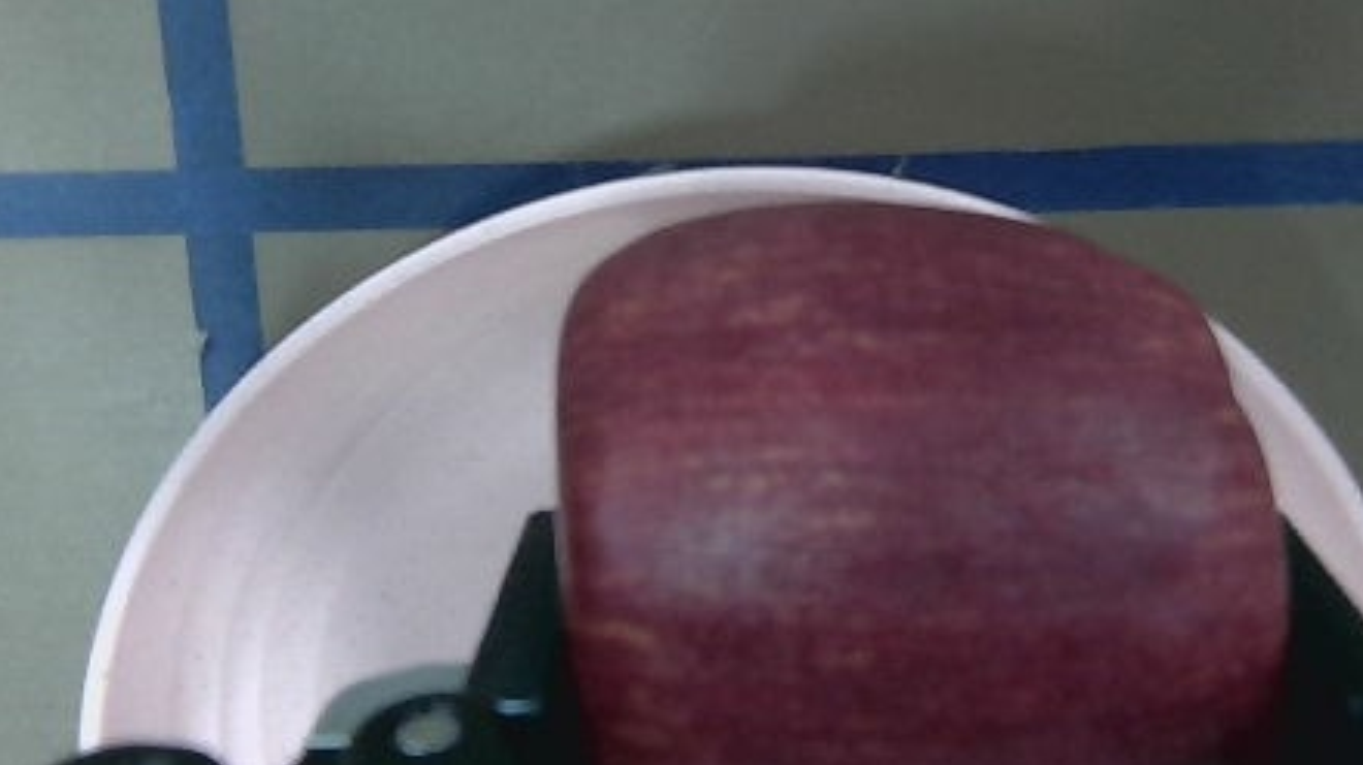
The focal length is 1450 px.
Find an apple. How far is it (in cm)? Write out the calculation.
Location: (924, 565)
Opposite edges: (565, 591), (1284, 591)
Apparent size = 1284 - 565 = 719 px
Real size ≈ 6.2 cm
Distance = focal length · real size / apparent size = 1450 · 6.2 / 719 = 12.5 cm
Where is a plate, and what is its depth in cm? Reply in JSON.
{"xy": [320, 546], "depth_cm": 21.9}
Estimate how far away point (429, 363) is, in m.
0.208
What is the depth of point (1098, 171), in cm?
21.8
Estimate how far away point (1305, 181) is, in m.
0.219
